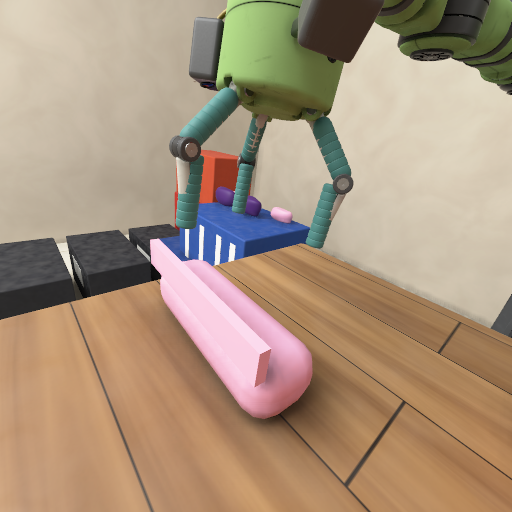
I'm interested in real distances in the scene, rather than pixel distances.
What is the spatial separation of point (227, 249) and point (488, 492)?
3.265 feet

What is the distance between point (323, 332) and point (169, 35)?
8.855 ft

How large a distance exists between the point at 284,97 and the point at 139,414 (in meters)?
0.226

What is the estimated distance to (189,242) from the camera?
1351 millimetres

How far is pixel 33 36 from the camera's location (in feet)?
5.355

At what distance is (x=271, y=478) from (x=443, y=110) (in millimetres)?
2329

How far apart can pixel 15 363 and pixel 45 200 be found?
2327 millimetres

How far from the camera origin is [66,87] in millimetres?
1820

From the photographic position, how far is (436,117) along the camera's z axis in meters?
1.806

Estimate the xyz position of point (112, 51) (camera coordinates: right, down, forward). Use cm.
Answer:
(-104.2, -148.4, 190.6)

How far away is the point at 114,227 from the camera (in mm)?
2385

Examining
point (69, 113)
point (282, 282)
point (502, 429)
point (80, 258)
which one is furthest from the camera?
point (69, 113)

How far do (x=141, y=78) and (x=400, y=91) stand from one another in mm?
1989

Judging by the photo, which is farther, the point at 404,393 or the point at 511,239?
the point at 511,239

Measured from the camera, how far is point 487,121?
1622 millimetres

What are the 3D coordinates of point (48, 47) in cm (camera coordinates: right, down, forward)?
(-133.7, -134.3, 169.2)

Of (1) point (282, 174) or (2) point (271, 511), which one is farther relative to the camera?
(1) point (282, 174)

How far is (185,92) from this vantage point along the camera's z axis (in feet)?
7.676

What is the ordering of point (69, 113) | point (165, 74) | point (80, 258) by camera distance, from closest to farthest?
point (80, 258) → point (69, 113) → point (165, 74)

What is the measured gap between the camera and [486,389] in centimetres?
23.2

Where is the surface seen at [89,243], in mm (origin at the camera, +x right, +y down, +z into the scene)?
(-978, -73, 1542)

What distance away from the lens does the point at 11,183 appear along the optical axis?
1.824 meters

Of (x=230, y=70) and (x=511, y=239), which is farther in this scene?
(x=511, y=239)
